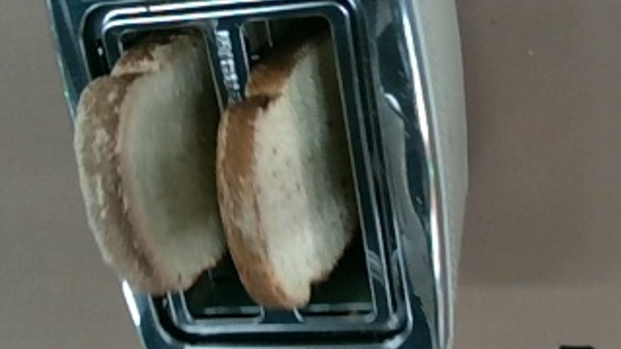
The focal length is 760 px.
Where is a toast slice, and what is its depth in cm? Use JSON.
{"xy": [289, 207], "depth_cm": 27.9}
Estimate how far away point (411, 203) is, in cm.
31.4
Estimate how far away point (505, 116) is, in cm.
48.7
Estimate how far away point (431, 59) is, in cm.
31.6
